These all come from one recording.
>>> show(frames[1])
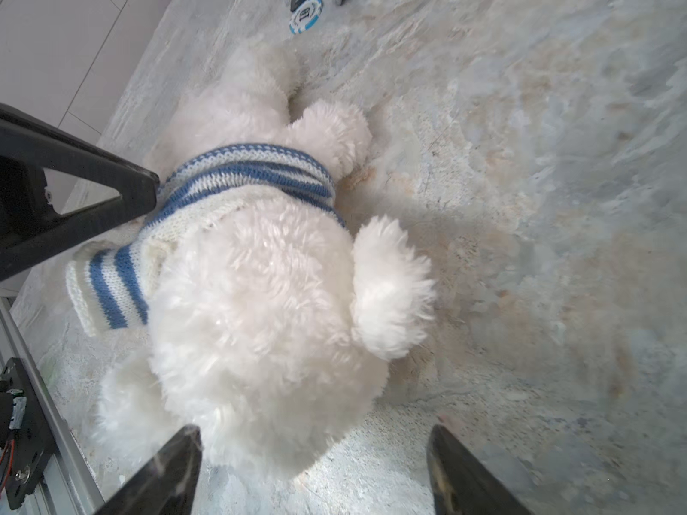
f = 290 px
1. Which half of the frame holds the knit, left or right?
left
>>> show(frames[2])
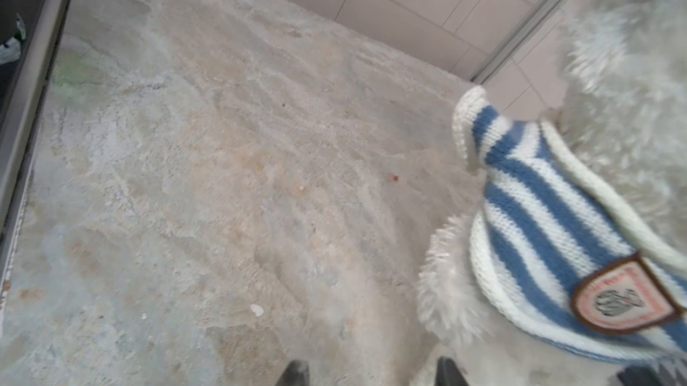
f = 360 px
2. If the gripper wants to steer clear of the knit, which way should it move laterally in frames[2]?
left
